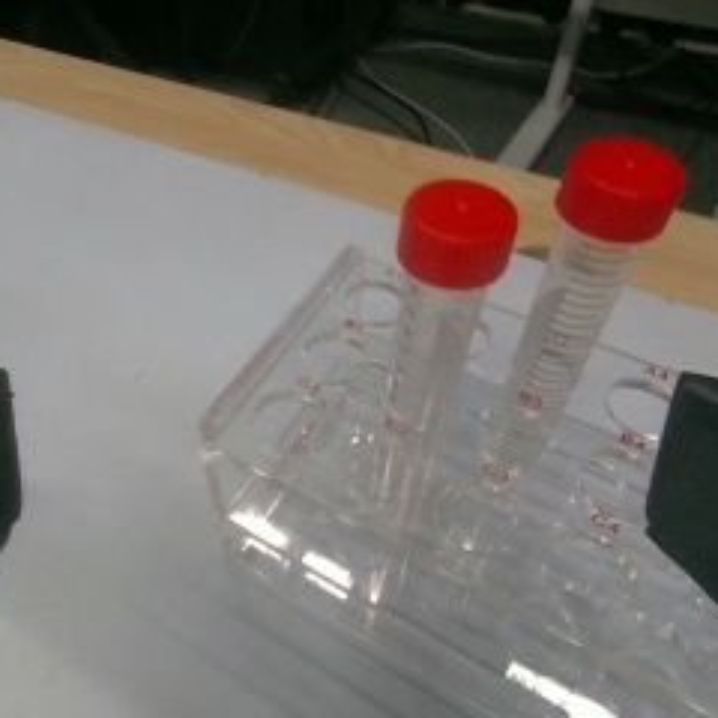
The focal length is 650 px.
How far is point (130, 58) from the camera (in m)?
1.45
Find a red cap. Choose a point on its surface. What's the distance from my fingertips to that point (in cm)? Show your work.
Where the fingertips would meet: pixel (316, 396), depth ~ 11.2 cm
Red cap: pixel (459, 228), depth ~ 11.4 cm
Ahead = object depth - fingertip depth = 11.4 - 11.2 = 0.2 cm
Right of the fingertips ~ 2.5 cm
Down from the fingertips ~ -2.9 cm
Distance = sqrt(ahead**2 + right**2 + down**2) = sqrt(0.2**2 + 2.5**2 + (-2.9)**2) = 3.8 cm
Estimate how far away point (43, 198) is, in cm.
34.6
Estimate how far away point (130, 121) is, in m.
0.43
